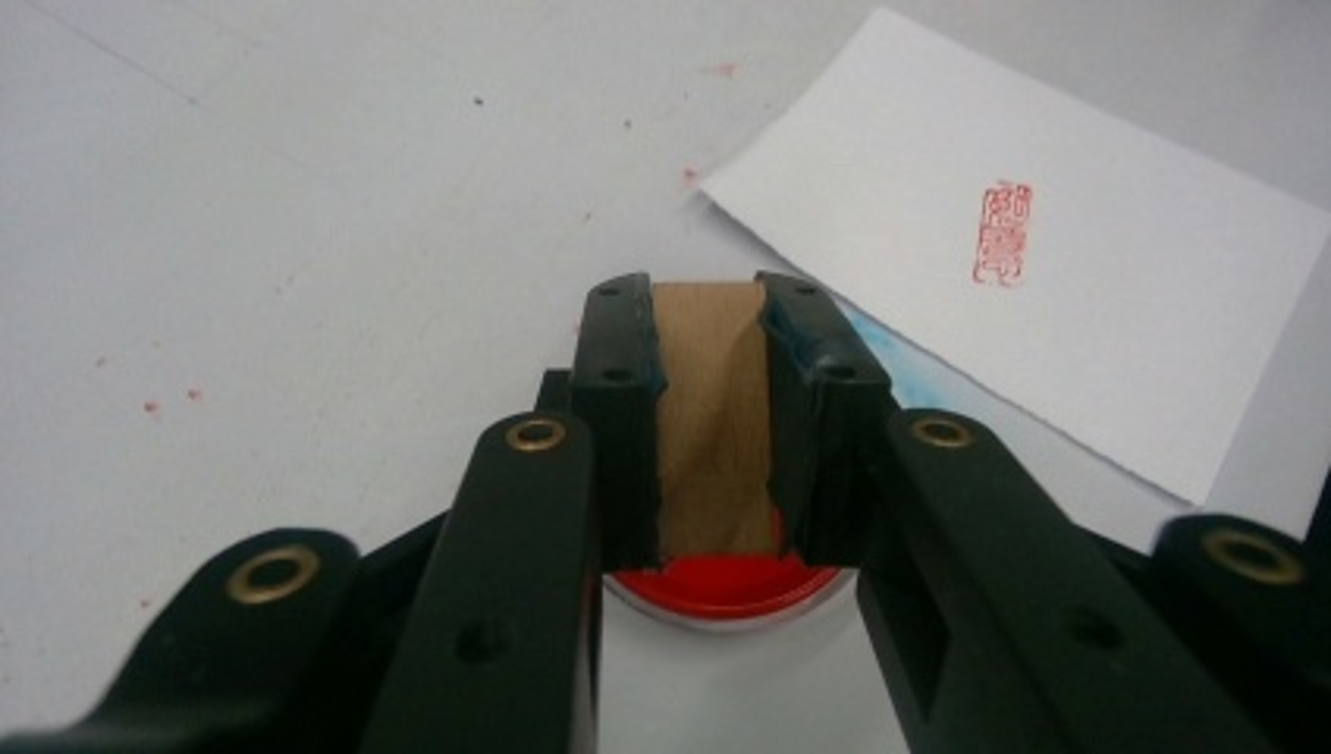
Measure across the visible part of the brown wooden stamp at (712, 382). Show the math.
Actual size ≈ 4.0 cm
Edges: (709, 285), (720, 555)
Size in the image = √((720 - 709)² + (555 - 285)²) = 270 px
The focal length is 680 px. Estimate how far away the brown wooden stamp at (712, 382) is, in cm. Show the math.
Depth = focal length · actual size / size in the image = 680 · 4.0 / 270 = 10.1 cm
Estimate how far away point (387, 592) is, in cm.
6.9
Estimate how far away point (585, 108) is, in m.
0.218
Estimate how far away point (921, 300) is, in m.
0.186
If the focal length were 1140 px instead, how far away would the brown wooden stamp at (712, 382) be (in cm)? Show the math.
Depth = focal length · actual size / size in the image = 1140 · 4.0 / 270 = 16.9 cm
